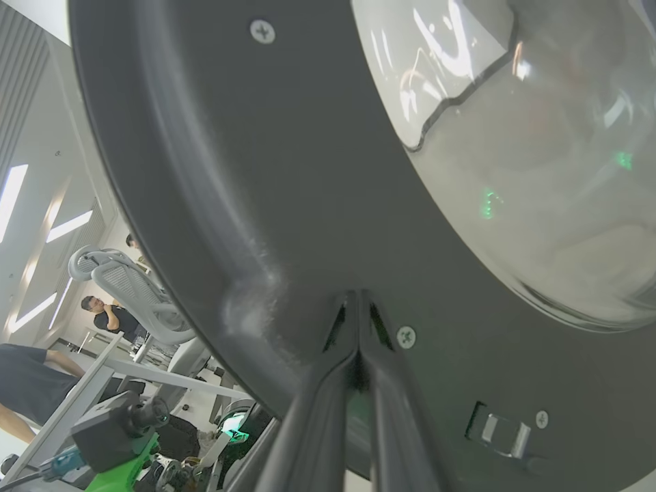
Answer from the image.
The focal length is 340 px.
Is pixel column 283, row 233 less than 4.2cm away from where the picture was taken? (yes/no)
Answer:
No.
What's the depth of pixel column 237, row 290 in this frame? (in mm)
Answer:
105
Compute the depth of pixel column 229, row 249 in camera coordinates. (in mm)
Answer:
103
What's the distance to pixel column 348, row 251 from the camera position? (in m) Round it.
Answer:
0.11
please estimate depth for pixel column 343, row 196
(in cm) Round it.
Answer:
11
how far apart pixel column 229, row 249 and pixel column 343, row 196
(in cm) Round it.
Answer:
4
